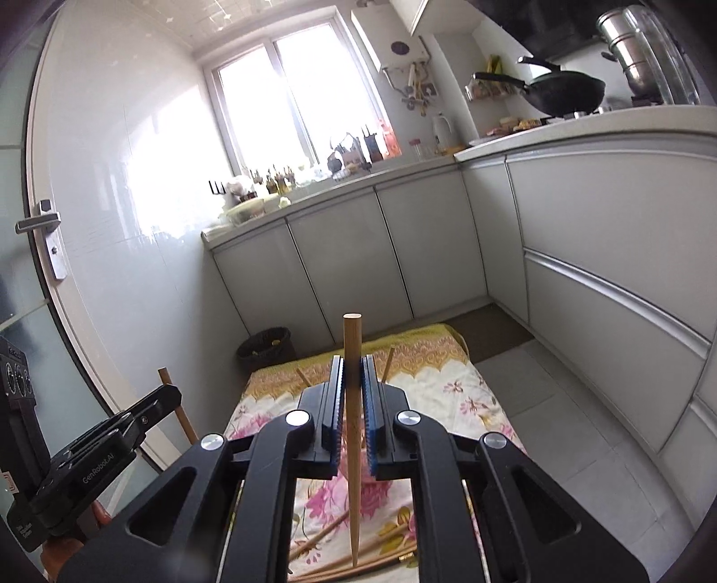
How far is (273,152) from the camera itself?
64.86 inches

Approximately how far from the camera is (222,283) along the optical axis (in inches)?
47.72

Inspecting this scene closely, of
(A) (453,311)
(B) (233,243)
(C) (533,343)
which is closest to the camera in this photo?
(C) (533,343)

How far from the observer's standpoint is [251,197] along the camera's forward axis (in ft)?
5.328

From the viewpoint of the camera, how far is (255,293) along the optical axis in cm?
125.6

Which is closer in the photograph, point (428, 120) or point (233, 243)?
point (233, 243)

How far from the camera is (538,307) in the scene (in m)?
0.820

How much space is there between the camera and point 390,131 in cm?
152.2

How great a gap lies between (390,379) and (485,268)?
2.908ft

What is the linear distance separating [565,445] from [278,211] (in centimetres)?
134.2

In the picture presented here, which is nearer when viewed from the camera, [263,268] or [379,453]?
[379,453]

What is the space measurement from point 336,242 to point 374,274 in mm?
221

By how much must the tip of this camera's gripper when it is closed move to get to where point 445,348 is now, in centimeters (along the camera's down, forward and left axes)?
(9.1, 51.7, -22.5)

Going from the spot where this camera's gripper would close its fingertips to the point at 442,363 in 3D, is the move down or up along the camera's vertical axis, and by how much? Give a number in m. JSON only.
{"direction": "down", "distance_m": 0.118}

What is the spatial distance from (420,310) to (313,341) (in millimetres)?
548

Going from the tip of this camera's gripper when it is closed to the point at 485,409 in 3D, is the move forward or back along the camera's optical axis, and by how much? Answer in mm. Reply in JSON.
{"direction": "forward", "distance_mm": 312}

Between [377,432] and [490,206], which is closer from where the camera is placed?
[377,432]

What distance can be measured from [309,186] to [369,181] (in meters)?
0.673

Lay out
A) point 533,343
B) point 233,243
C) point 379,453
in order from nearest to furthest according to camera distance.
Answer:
point 379,453 → point 533,343 → point 233,243

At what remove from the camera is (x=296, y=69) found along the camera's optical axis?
1.438m

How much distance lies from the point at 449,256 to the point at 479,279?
208 millimetres

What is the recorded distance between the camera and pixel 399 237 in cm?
118.7

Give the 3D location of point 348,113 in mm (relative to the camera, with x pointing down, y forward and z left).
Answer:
(-1225, 1560, 35)

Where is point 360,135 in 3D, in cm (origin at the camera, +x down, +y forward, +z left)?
(-103.0, 155.5, -4.1)

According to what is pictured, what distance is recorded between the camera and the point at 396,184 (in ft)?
3.629

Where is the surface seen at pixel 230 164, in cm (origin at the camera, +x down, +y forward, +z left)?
(-92.7, 165.2, 86.9)

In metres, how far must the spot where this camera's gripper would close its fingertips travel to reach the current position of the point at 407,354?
0.582
